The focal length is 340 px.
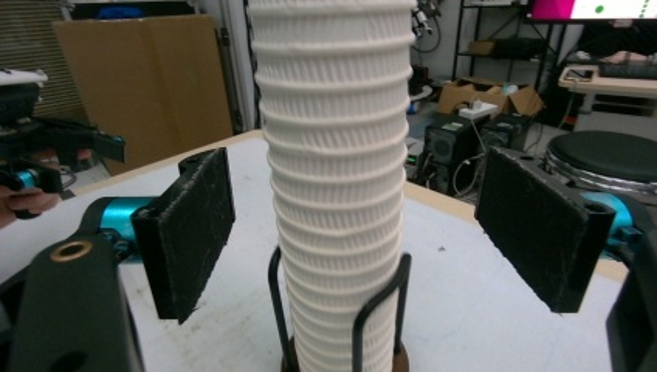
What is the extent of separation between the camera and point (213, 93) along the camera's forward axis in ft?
6.568

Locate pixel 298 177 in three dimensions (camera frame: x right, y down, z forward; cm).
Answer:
(-1.5, -0.4, 16.6)

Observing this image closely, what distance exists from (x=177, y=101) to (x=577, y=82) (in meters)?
1.854

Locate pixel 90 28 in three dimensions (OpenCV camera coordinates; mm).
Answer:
(-1108, -731, 1558)

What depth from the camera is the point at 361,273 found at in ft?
0.626

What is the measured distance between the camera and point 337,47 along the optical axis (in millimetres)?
132

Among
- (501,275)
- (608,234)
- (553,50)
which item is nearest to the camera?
(608,234)

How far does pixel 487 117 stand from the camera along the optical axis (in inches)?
70.83

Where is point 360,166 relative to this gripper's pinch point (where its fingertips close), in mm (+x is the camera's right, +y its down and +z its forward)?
(6, -15, 48)

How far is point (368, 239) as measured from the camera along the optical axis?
18.2cm

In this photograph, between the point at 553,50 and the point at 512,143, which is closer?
the point at 512,143

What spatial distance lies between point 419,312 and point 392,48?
0.909ft

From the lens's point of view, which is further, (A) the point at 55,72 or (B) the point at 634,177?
(A) the point at 55,72

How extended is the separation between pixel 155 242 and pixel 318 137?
9.4 cm

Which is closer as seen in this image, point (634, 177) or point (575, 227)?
point (575, 227)

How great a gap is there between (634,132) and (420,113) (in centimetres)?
171.5

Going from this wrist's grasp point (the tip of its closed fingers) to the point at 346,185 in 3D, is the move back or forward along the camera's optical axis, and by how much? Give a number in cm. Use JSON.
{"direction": "forward", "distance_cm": 5.0}

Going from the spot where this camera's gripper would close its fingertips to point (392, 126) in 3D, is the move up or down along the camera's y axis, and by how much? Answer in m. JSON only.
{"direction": "up", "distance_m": 0.035}

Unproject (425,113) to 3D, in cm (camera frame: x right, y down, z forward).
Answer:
(86.7, -63.9, 300.9)

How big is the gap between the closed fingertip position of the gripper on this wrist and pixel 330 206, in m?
0.056

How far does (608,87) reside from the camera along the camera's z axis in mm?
1081

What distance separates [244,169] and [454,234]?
40.0 cm

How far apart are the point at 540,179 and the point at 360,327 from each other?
140 millimetres

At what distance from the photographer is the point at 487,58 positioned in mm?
3013

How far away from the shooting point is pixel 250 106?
7.079 ft

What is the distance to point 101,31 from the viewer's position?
62.30 inches

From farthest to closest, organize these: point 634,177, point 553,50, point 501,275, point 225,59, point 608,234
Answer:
point 553,50 → point 225,59 → point 634,177 → point 501,275 → point 608,234
